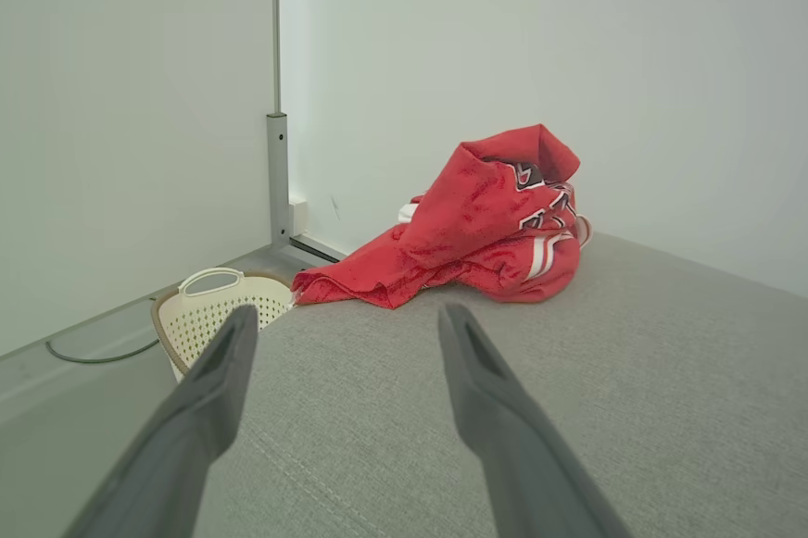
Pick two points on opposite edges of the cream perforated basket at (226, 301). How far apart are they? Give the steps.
Actual span ≈ 21.7 cm
Endpoints: (161, 343), (269, 275)
Span in the image = √((269 − 161)² + (343 − 275)²) = 128 px
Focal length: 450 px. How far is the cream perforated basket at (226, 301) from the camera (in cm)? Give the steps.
Distance = focal length × actual span ÷ span in the image = 450 × 21.7 ÷ 128 = 76.3 cm
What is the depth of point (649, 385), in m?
0.29
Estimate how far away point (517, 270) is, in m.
0.35
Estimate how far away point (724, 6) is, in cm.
52.6
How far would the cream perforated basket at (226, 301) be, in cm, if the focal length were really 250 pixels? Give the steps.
Distance = focal length × actual span ÷ span in the image = 250 × 21.7 ÷ 128 = 42.4 cm
